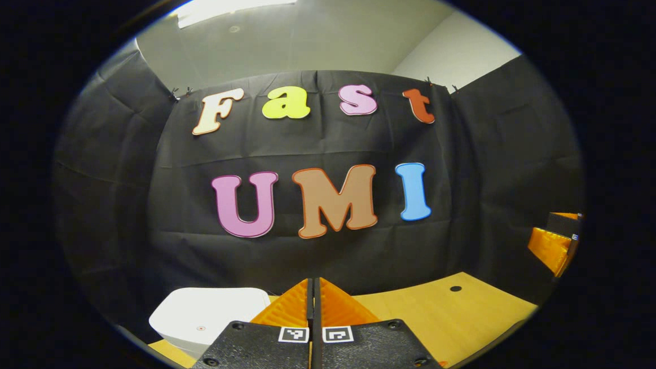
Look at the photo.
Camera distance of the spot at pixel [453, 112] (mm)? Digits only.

733

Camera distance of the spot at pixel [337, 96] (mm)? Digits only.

773

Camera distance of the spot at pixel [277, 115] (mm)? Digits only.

740

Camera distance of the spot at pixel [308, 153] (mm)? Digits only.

715

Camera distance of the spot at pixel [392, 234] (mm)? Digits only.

683

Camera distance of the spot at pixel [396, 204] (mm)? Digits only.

703

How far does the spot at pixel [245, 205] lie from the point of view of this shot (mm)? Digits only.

665

